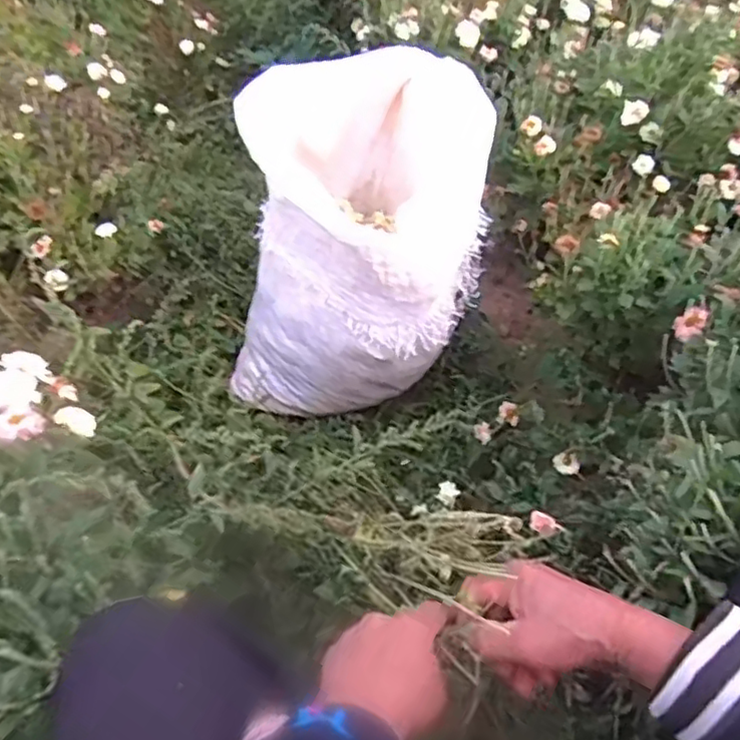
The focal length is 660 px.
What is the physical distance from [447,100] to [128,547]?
627mm

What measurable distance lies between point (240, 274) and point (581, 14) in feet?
2.59

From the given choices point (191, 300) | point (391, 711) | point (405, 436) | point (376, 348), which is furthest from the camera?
point (191, 300)

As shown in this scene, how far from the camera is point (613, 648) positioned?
38.8 centimetres

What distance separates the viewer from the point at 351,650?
40.7 cm

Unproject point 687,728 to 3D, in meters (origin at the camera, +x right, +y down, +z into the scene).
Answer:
(0.178, 0.201, 0.369)

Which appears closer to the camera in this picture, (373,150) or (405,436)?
(405,436)

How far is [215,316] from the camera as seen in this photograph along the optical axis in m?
1.08

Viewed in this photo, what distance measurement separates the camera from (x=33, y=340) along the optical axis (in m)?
0.98

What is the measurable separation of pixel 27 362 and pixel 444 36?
3.001 feet

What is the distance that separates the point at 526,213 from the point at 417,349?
32.3 cm

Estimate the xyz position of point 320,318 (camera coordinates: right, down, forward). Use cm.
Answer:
(-6.2, -6.4, 82.0)

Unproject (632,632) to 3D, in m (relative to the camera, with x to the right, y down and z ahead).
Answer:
(0.155, 0.155, 0.388)

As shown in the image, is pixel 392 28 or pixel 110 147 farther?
pixel 392 28

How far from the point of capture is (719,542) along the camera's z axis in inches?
17.99

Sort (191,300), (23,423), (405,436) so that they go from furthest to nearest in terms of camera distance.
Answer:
(191,300)
(405,436)
(23,423)

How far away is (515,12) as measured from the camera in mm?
1218

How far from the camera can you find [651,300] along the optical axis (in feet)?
2.40

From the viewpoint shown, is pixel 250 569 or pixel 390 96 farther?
pixel 390 96

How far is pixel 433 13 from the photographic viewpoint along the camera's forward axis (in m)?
1.15

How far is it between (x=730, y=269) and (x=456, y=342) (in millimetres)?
419

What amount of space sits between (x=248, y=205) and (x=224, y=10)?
2.704 ft

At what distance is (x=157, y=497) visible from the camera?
2.610 feet
